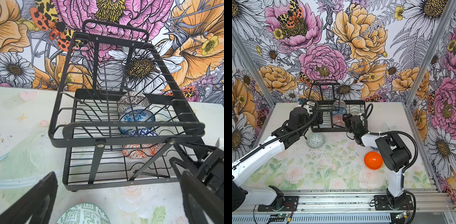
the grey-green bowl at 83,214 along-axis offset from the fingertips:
7.8 centimeters
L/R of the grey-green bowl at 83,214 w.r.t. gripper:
Left
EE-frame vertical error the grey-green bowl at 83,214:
20.9 centimeters down
